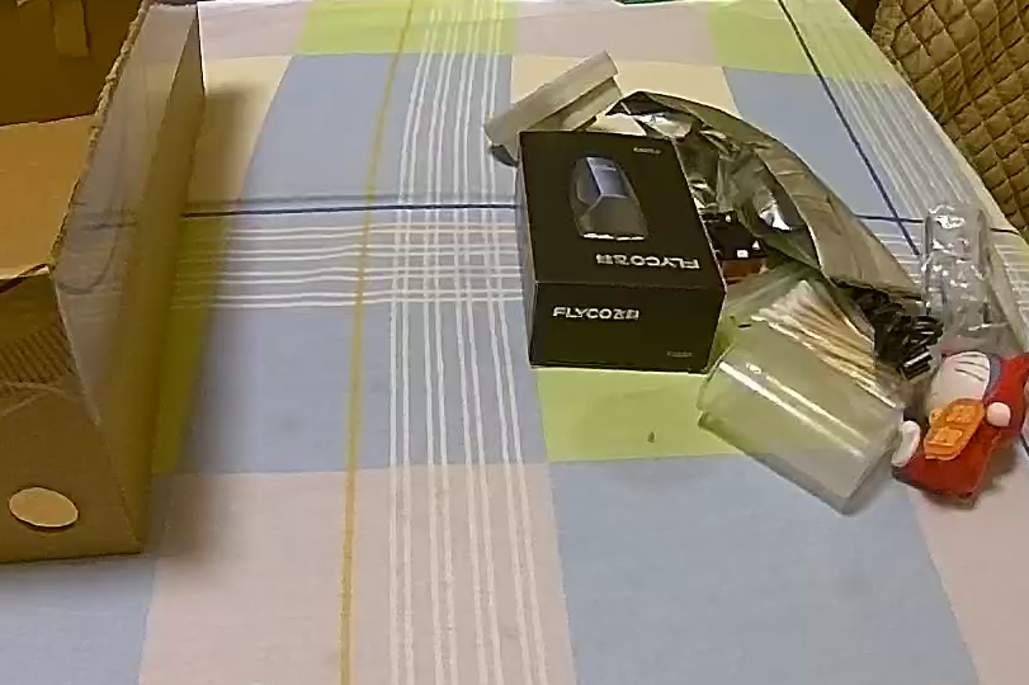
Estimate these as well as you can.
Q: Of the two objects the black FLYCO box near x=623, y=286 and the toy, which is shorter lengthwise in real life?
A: The toy.
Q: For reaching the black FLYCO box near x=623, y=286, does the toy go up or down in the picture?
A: Up.
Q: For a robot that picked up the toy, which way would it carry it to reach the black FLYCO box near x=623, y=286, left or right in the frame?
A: Left.
